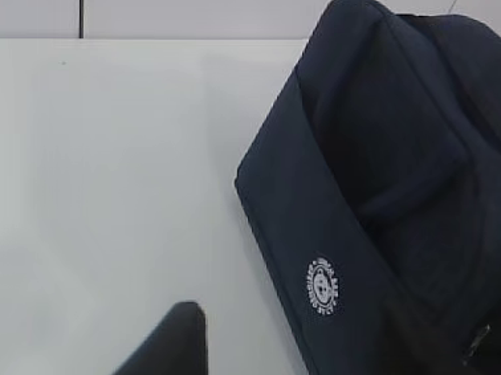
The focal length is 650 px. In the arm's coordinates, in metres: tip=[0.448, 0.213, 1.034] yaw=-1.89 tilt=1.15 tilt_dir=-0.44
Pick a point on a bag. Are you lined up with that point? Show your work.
Bag: at (418, 174)
Going straight down, the gripper lands: below the picture
Offset right in the picture ~ 0.099 m
Offset up in the picture ~ 0.175 m
Picture right, in the arm's axes = (cos(yaw), sin(yaw)) = (cos(-1.89), sin(-1.89)) = (-0.314, -0.949)
Picture up, in the arm's axes = (-sin(yaw), cos(yaw)) = (0.949, -0.314)
Move = offset right * picture right + offset up * picture up = 0.099 * (-0.314, -0.949) + 0.175 * (0.949, -0.314) = (0.135, -0.149) m
Target = tip + move = (0.448, 0.213) + (0.135, -0.149) = (0.583, 0.064) m
Length of the move = sqrt(0.135**2 + (-0.149)**2) = 0.201 m
Lined up (within 0.02 m)? 0.201 >= 0.02, so no
